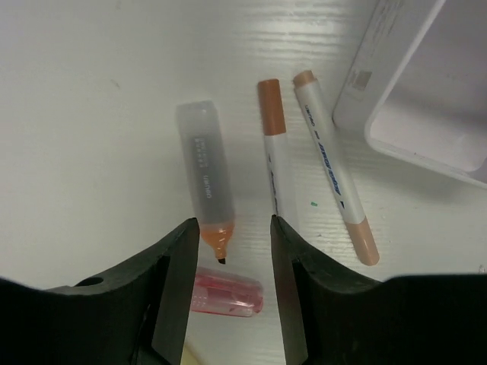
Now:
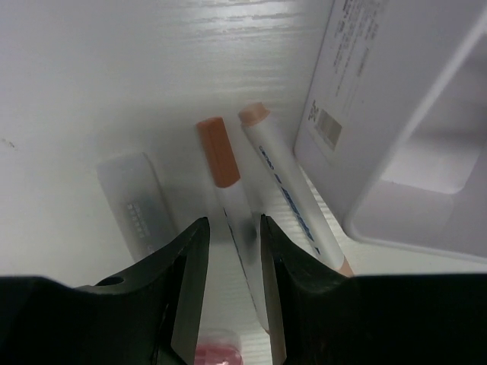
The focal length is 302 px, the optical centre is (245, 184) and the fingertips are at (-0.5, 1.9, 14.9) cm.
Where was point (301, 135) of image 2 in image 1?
[341, 99]
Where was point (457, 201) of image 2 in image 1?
[473, 176]
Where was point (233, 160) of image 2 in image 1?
[282, 115]
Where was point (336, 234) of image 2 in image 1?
[361, 193]
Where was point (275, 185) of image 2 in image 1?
[314, 140]
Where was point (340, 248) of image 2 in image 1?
[362, 206]
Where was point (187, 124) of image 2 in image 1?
[251, 82]
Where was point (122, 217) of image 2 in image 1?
[189, 154]
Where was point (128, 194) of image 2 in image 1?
[196, 134]
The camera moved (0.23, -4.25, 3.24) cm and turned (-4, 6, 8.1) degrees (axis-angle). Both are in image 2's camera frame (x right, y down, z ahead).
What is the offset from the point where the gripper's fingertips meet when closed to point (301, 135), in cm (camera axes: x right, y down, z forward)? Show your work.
In image 1: (341, 99)
Lens distortion: small
Corrected for the turn = (341, 99) rotated by (4, -6, -8.1) degrees = (295, 68)
Disparity in y = 68 − 135 = -67 px
Pixels from centre = 68 − 184 = -116 px
Depth = (focal length × move down − pixels from centre × move ahead) ÷ disparity = (302 × (-4.25) − (-116) × 3.24) ÷ (-67) = (-1283.5 − (-375.84)) ÷ (-67) = -907.66 ÷ (-67) = 13.5 cm
Right of the camera = (x − centre x) × depth ÷ focal length = (301 − 245) × 13.5 ÷ 302 = 2.5 cm
Down from the camera = (y − centre y) × depth ÷ focal length = (135 − 184) × 13.5 ÷ 302 = -2.2 cm
Offset = (right, down, depth) − fingertips = (2.5, -2.2, 13.5) − (-0.5, 1.9, 14.9) = (3.0, -4.1, -1.4) cm
Between the fingers? no
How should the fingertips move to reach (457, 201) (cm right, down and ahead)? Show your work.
In image 1: (473, 176)
Lens distortion: small
Corrected for the turn = (473, 176) rotated by (4, -6, -8.1) degrees = (424, 128)
Disparity in y = 128 − 201 = -73 px
Pixels from centre = 128 − 184 = -56 px
Depth = (focal length × move down − pixels from centre × move ahead) ÷ disparity = (302 × (-4.25) − (-56) × 3.24) ÷ (-73) = (-1283.5 − (-181.44)) ÷ (-73) = -1102.06 ÷ (-73) = 15.1 cm
Right of the camera ≈ 10.8 cm
Down from the camera ≈ 0.8 cm
Offset = (right, down, depth) − fingertips = (10.8, 0.8, 15.1) − (-0.5, 1.9, 14.9) = (11.3, -1.1, 0.2) cm
Between the fingers? no
